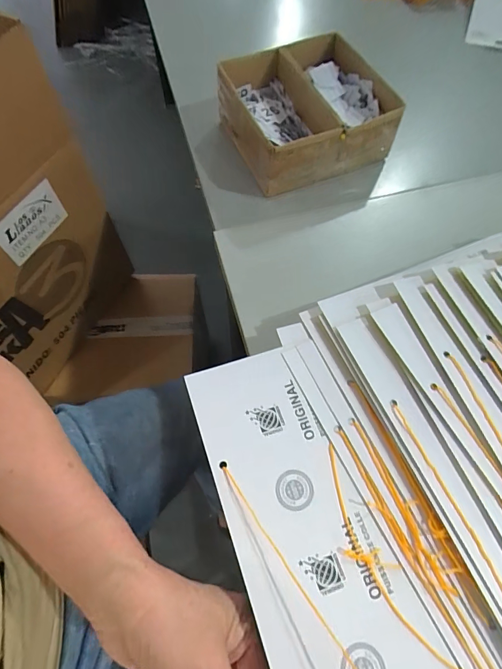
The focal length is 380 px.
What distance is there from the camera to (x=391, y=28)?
657 millimetres

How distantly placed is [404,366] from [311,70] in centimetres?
37.8

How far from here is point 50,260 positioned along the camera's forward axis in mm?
618

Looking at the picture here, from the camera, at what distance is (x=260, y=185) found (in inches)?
17.22

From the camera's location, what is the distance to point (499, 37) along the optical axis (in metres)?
0.560

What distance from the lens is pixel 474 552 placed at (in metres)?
0.255

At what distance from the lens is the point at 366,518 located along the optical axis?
0.276m

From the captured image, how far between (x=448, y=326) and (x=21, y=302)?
60.5 cm

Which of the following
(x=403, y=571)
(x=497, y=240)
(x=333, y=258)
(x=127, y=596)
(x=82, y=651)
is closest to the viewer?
(x=127, y=596)

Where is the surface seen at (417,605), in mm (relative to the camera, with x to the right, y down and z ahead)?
(111, 180, 252)

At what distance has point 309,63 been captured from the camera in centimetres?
46.1

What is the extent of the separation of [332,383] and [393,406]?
1.96 inches

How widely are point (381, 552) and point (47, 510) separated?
0.229 m

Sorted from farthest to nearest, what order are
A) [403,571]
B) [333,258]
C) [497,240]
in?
[333,258]
[497,240]
[403,571]

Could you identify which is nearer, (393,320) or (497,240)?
(393,320)

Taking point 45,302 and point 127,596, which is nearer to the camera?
point 127,596

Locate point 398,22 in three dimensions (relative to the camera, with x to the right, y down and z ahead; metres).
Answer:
(0.250, -0.528, 0.643)

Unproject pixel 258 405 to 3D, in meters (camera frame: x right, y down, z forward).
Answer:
(0.006, 0.058, 0.307)

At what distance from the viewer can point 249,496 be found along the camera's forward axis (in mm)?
279

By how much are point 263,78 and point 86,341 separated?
59.6cm

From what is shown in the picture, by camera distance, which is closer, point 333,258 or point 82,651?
point 82,651

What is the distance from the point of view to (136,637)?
22.7cm

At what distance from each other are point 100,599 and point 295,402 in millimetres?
185
